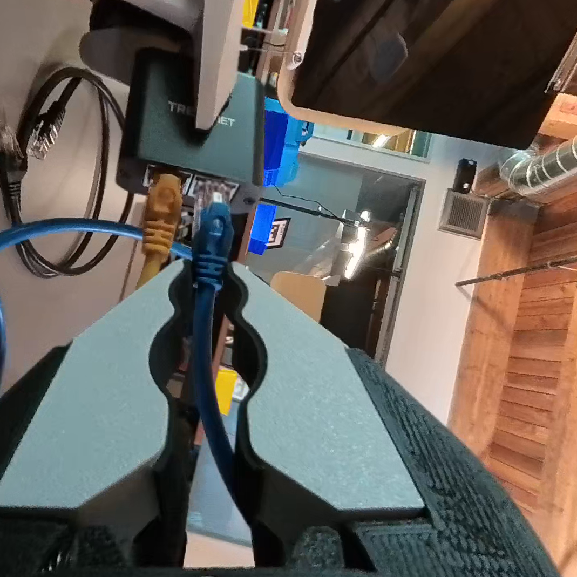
Q1. The spot at pixel 421,494 from the spot at pixel 531,284, distance, in centimetres? Format: JSON
A1. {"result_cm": 473}

Q2. Does the spot at pixel 153,32 or the spot at pixel 480,283 sit farther from the camera? Format: JSON
A2. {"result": "spot at pixel 480,283"}

Q3. How much distance separates the camera from the spot at pixel 457,232, in centimetres? Format: JSON
A3. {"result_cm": 449}

Q4. What's the distance from my viewpoint to the spot at pixel 442,387, in centimetres? Format: JSON
A4. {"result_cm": 432}

Q5. Would you say the spot at pixel 421,494 sits under 17 cm away from the camera? Format: JSON
A5. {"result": true}

